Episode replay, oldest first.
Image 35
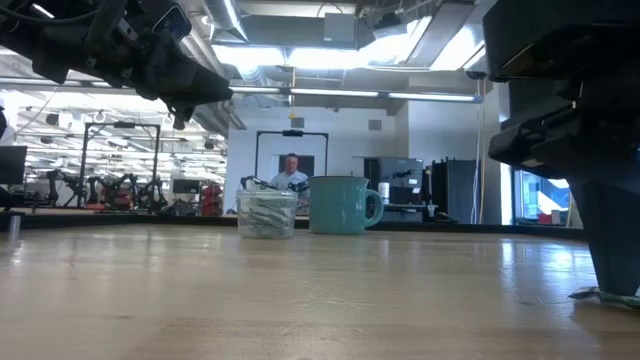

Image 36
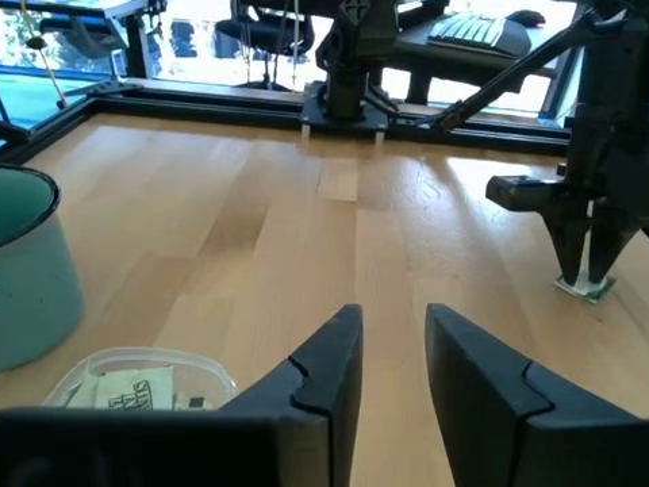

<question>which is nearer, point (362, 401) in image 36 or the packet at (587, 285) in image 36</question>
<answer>Point (362, 401) in image 36 is closer to the camera.</answer>
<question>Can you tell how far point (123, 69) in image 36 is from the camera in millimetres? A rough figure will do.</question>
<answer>3008 millimetres, roughly.</answer>
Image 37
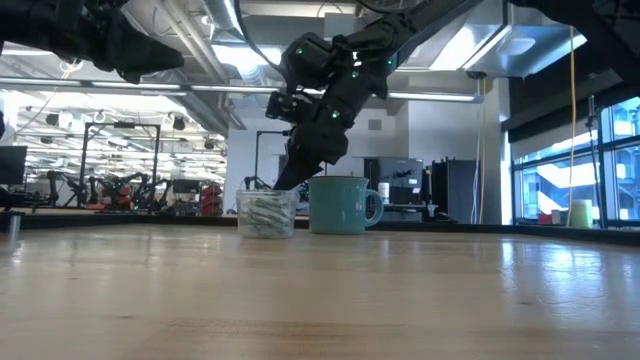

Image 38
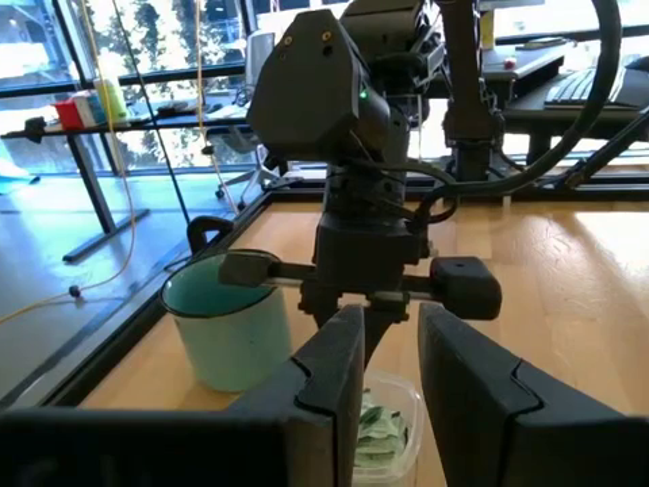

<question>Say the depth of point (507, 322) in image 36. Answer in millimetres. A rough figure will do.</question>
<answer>It's about 344 millimetres away.</answer>
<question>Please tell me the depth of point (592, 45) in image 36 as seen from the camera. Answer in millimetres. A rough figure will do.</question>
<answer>The depth is 318 millimetres.</answer>
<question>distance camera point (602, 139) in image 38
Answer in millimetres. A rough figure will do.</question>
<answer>About 892 millimetres from the camera.</answer>
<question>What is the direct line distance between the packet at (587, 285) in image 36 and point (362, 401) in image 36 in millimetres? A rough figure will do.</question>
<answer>It comes to 241 millimetres.</answer>
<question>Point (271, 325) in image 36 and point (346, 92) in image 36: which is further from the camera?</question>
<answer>Farther: point (346, 92) in image 36</answer>
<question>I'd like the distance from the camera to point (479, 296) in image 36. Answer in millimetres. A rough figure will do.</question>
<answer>It's about 367 millimetres away.</answer>
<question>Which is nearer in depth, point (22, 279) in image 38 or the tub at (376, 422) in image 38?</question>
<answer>the tub at (376, 422) in image 38</answer>
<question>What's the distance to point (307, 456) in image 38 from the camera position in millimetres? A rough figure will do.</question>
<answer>The depth is 39 millimetres.</answer>
